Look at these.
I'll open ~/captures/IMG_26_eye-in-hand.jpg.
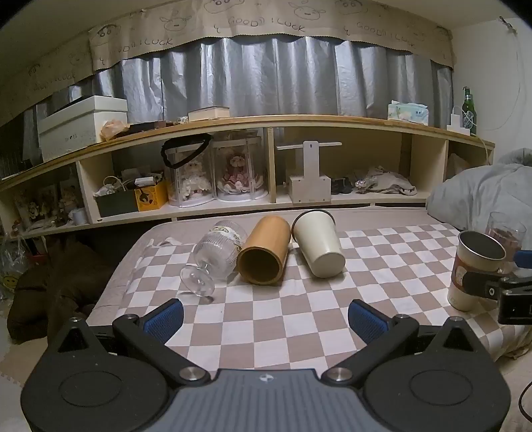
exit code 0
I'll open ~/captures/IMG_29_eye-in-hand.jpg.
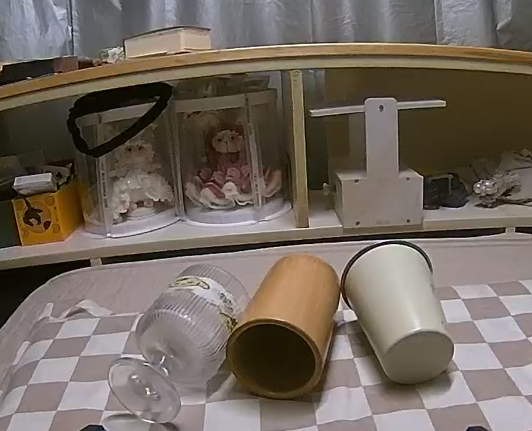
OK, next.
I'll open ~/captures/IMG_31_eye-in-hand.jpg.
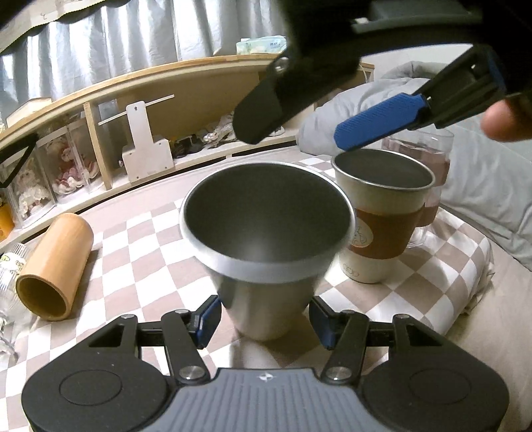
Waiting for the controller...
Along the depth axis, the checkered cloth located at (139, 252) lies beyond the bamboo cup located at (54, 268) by 9.5cm.
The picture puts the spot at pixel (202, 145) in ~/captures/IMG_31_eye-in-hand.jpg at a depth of 72.5cm.
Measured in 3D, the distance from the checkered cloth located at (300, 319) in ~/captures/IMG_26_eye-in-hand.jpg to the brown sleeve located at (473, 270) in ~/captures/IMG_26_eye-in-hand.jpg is 25.1cm.
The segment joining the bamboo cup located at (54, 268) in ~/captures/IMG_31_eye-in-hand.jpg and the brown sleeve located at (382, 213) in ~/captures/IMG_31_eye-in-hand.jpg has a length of 29.2cm.
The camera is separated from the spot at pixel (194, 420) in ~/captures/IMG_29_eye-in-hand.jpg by 35.2cm.
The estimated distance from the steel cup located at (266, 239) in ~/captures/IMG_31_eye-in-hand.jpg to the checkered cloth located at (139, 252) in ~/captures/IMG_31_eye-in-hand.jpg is 19.8cm.
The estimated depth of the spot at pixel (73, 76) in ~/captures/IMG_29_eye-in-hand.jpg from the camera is 73.1cm.
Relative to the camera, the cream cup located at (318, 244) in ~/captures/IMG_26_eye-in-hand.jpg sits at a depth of 38.2cm.
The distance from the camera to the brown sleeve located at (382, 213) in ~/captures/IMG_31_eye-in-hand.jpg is 15.5cm.
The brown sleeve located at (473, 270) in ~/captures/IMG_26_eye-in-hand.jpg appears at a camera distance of 24.1cm.
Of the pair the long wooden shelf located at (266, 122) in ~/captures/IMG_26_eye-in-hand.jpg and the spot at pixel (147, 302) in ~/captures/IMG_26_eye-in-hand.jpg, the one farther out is the long wooden shelf located at (266, 122) in ~/captures/IMG_26_eye-in-hand.jpg.
